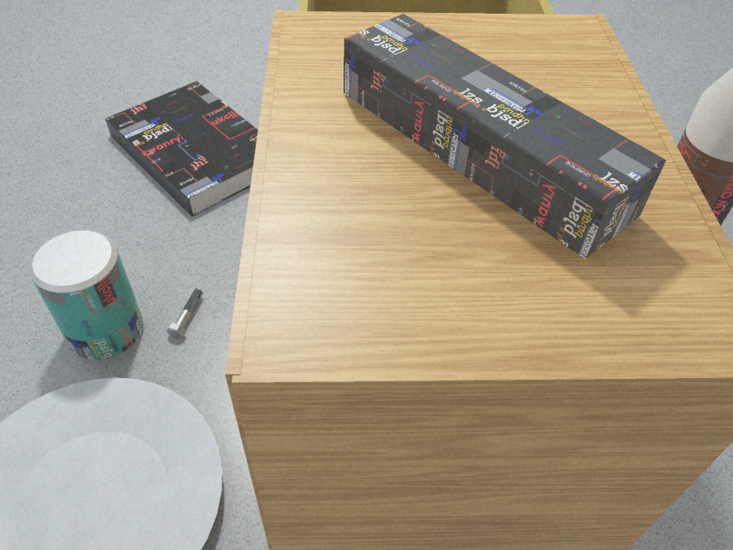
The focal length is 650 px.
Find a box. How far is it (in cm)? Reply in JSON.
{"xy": [502, 132], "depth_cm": 30.8}
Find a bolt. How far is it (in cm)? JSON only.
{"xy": [184, 315], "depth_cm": 65.2}
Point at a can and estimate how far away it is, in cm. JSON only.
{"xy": [88, 293], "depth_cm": 55.8}
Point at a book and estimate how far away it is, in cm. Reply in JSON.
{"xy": [189, 145], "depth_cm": 80.6}
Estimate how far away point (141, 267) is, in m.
0.709
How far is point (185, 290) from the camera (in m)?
0.690
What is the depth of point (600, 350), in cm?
27.1
